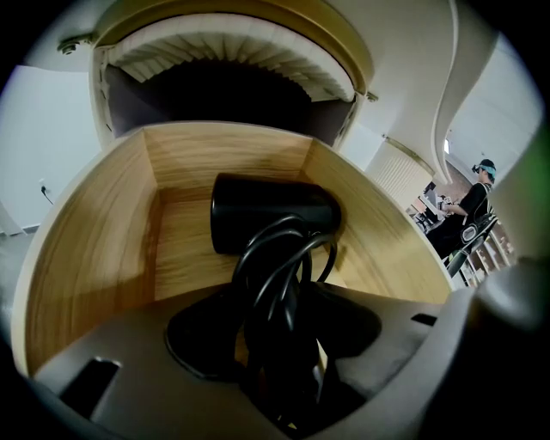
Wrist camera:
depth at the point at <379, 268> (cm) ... 10.2
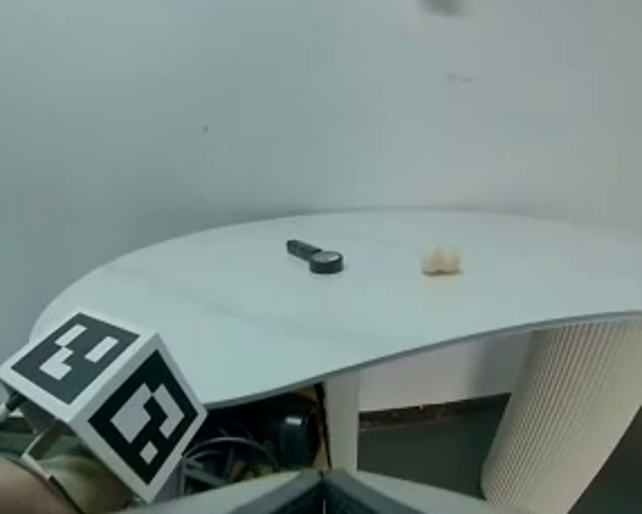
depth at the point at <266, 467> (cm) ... 25.5
